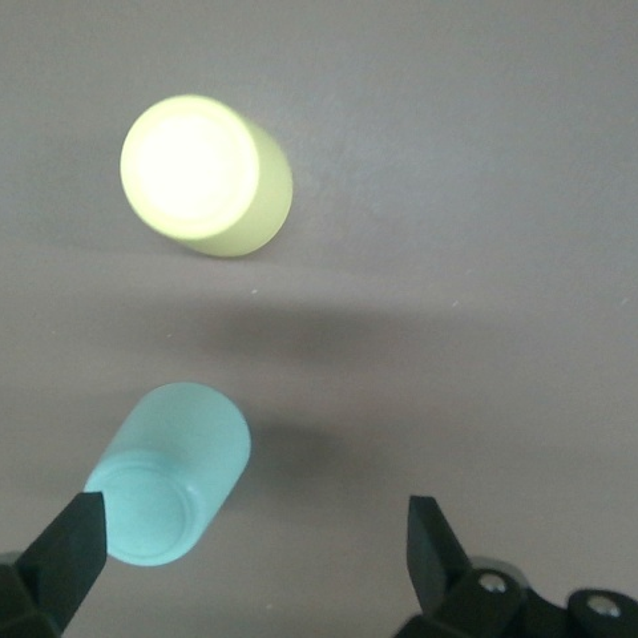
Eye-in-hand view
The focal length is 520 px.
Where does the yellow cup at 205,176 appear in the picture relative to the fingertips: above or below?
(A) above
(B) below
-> A
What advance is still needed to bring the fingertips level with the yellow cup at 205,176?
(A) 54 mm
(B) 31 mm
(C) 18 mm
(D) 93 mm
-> A
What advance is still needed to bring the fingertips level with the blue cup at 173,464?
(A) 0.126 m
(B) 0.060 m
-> B
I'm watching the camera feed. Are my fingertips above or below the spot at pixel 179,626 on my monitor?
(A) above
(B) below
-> A
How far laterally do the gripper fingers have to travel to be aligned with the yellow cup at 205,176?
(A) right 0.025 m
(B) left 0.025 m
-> B
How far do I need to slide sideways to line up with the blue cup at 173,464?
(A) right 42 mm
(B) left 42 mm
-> B
